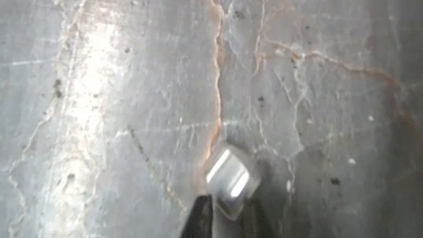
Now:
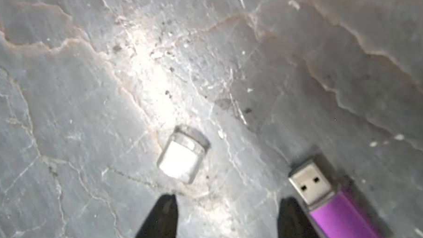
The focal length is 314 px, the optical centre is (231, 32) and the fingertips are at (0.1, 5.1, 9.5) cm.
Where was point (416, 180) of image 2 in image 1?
out of view
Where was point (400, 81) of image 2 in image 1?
out of view
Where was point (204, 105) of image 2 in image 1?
[293, 141]
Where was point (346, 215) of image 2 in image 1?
out of view
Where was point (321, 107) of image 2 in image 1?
[414, 233]
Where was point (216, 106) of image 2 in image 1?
[305, 152]
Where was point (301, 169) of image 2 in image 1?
out of view
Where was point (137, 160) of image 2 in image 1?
[171, 147]
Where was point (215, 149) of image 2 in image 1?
[271, 199]
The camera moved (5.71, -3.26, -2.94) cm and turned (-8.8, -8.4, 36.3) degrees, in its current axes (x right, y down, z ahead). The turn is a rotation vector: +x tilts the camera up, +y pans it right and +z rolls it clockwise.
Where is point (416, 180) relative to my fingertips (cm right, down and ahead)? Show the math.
In image 1: out of view, so can't triangulate
Depth by eye ≈ 12.2 cm
Right of the camera ≈ 7.2 cm
Down from the camera ≈ 5.4 cm
Offset = (right, down, depth) - fingertips = (7.2, 5.4, 12.2) - (0.1, 5.1, 9.5) = (7.1, 0.3, 2.7) cm
Between the fingers? no
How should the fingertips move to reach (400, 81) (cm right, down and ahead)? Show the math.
In image 1: out of view, so can't triangulate
Depth by eye ≈ 11.8 cm
Right of the camera = (x - centre x) · depth / focal length = (400 - 231) · 11.8 / 314 = 6.4 cm
Down from the camera = (y - centre y) · depth / focal length = (81 - 32) · 11.8 / 314 = 1.8 cm
Offset = (right, down, depth) - fingertips = (6.4, 1.8, 11.8) - (0.1, 5.1, 9.5) = (6.3, -3.3, 2.3) cm
Between the fingers? no
